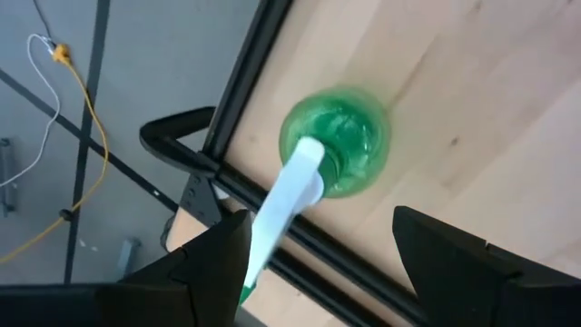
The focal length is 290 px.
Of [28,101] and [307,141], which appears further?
[28,101]

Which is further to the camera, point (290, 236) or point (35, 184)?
point (35, 184)

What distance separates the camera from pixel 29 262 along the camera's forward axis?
8.262 ft

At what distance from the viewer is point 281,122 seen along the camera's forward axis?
0.28 m

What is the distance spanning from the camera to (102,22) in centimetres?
136.4

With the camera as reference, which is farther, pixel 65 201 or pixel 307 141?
pixel 65 201

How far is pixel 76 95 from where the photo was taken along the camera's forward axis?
1.60 metres

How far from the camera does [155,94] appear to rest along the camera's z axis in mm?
1400

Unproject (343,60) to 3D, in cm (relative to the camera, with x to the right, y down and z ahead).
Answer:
(4.2, -8.8, 24.3)

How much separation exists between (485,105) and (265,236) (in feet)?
0.64

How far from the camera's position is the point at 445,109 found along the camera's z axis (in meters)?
0.23

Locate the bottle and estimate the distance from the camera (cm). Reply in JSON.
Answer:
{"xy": [340, 144], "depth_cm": 19.9}

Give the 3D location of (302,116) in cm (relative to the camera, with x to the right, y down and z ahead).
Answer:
(0.7, -3.6, 21.2)

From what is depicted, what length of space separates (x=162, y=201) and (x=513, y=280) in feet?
5.80

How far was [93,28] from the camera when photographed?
1393mm

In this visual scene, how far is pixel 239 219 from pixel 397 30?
0.658 ft

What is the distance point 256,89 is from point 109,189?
1.87 m

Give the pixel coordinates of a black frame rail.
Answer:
(263, 196)

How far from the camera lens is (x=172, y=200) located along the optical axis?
5.291ft
